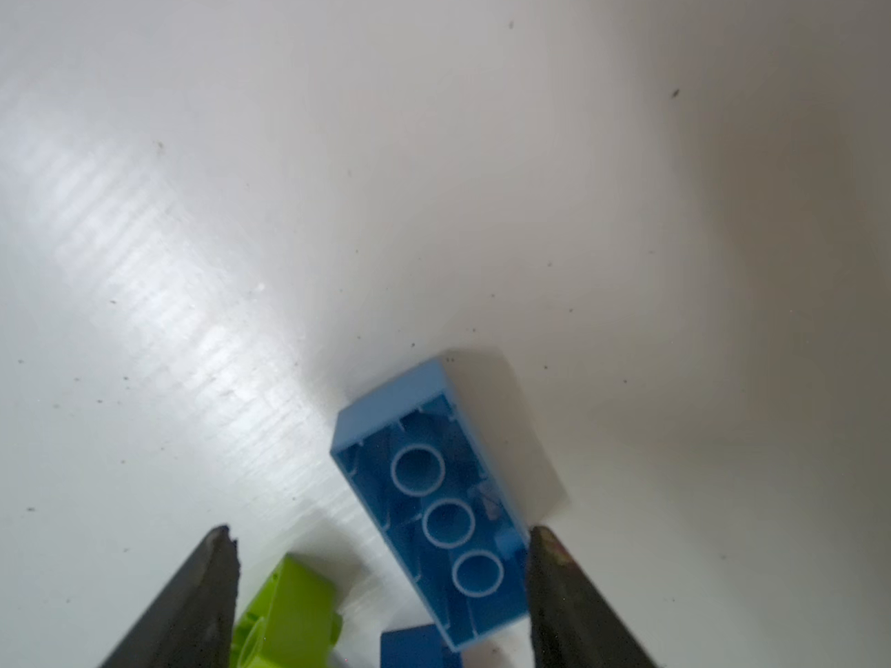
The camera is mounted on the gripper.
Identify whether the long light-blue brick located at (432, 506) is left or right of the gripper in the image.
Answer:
right
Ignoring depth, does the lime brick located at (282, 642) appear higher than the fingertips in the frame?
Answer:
no
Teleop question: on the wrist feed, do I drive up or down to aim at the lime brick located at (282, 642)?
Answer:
down
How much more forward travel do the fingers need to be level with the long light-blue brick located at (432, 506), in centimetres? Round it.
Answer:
2
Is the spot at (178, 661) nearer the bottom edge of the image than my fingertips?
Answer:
yes
